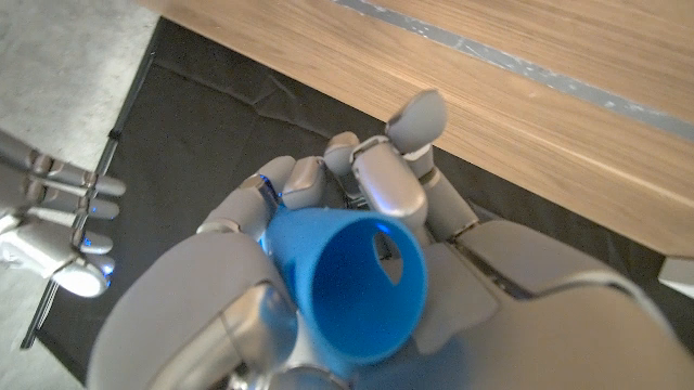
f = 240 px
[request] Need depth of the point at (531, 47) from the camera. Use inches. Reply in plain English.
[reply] It's about 8.8 inches away.
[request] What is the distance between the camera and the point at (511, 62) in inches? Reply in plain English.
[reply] The point at (511, 62) sits about 9.7 inches away.
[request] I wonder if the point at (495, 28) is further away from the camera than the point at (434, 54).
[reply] nope
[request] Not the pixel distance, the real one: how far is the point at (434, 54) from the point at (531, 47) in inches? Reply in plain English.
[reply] About 3.8 inches, straight-line.
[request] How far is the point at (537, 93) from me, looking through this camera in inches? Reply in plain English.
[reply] About 10.4 inches.
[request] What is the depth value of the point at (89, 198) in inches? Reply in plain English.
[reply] 8.7 inches or so.
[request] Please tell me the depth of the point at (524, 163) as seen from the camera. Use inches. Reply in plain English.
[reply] Looks like 15.6 inches.
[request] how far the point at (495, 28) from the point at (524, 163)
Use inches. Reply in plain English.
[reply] Roughly 9.9 inches in a straight line.
